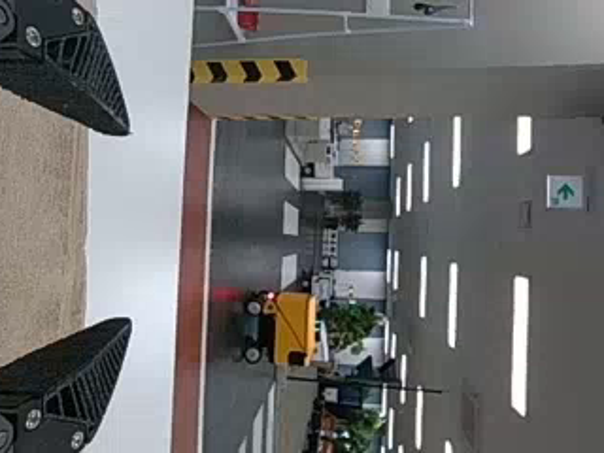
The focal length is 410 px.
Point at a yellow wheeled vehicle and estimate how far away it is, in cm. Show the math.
Position in the image: (285, 312)
Edges: (279, 362), (282, 292)
Apparent size = √((282 − 279)² + (362 − 292)²) = 70 px
Actual size ≈ 71.2 cm
Distance = focal length × actual size ÷ apparent size = 410 × 71.2 ÷ 70 = 417.0 cm
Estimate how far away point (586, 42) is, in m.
1.94
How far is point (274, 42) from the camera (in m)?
2.16
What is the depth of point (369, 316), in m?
9.29
